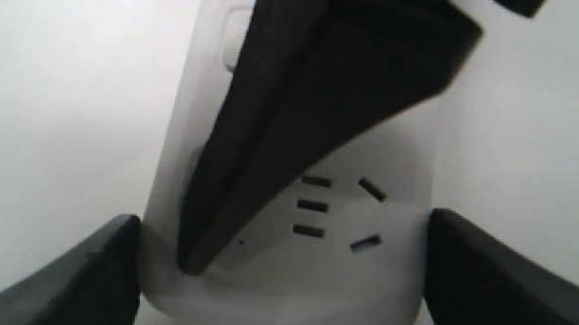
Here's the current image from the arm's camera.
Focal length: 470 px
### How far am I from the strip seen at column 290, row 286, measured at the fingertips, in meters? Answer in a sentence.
The distance from the fingertips to the strip seen at column 290, row 286 is 0.011 meters.

